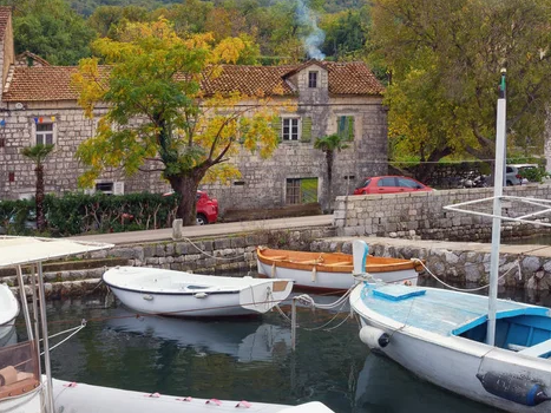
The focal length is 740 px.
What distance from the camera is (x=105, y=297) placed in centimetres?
1974

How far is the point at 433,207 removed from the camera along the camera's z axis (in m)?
27.7

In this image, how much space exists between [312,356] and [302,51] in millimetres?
44792

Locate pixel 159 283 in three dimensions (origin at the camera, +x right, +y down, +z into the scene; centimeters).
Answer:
(-285, 190, 1828)

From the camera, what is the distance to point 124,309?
60.6 ft

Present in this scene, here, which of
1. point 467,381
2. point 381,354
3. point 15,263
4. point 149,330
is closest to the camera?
point 15,263

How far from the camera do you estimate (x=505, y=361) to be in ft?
34.1

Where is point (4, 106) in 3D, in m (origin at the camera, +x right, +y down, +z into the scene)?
(-10.60, -3.90, 29.02)

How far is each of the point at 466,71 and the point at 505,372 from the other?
21.0m

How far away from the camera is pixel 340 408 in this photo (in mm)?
11503

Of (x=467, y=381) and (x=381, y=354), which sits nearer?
(x=467, y=381)

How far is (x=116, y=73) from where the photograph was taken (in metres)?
24.4

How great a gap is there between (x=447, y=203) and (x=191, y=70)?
36.2 feet

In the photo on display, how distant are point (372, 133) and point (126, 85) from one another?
12.6 metres

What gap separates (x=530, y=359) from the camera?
1032cm

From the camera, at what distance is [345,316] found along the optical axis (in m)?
17.1

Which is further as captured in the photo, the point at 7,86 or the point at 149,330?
the point at 7,86

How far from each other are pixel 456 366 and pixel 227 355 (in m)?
4.99

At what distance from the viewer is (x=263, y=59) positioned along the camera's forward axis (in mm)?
53198

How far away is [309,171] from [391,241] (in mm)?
8433

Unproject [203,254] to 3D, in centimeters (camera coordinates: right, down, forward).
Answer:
(-224, 149, 2303)

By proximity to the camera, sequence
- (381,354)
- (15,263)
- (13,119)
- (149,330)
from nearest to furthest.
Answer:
(15,263)
(381,354)
(149,330)
(13,119)

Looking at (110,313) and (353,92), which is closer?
(110,313)
